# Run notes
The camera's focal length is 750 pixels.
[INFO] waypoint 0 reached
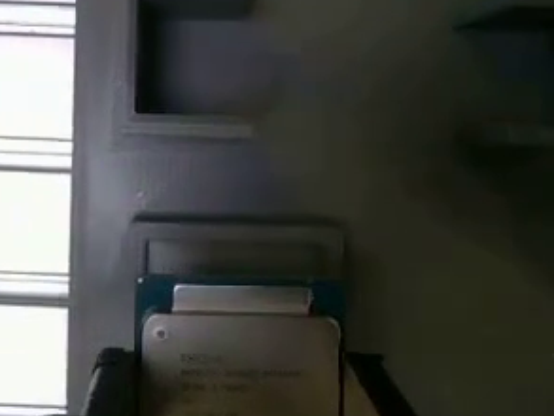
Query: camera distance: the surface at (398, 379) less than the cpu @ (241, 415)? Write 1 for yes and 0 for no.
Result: 0
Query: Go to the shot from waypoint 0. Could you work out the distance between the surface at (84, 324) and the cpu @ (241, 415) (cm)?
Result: Estimated: 6.9 cm.
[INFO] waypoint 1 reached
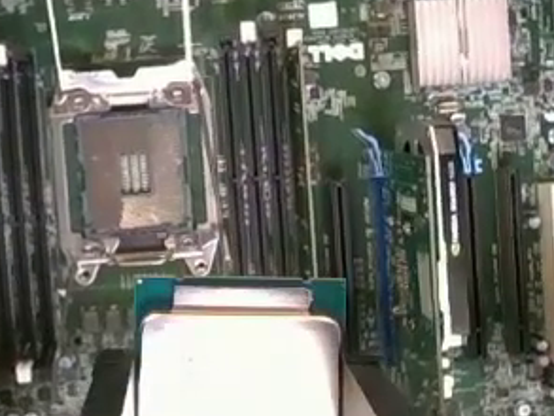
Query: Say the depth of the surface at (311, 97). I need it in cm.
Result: About 36.0 cm.
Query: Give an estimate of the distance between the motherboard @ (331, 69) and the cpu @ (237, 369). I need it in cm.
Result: Around 21.3 cm.
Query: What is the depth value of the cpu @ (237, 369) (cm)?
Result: It's 17.8 cm away.
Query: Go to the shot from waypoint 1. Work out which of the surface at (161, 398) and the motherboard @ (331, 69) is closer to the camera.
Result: I'd say the surface at (161, 398).
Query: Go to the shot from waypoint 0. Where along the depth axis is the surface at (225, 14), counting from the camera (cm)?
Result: Around 19.8 cm.
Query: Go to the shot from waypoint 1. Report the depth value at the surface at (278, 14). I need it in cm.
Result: That's 35.4 cm.
